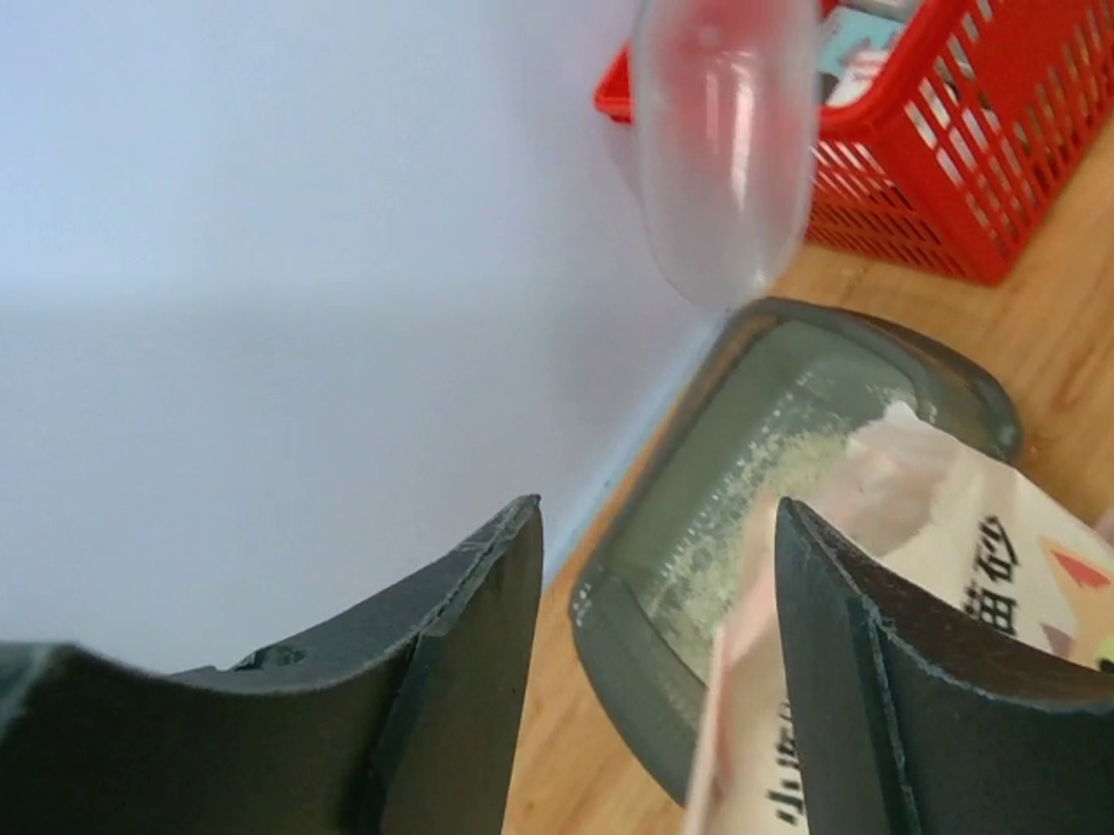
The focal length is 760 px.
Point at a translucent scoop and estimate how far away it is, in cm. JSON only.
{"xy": [724, 100], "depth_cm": 24.2}
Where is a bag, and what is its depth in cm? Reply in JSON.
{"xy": [1073, 587], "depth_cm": 32.3}
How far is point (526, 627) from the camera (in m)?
0.132
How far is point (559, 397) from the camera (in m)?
0.745
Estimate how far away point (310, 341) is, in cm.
60.3
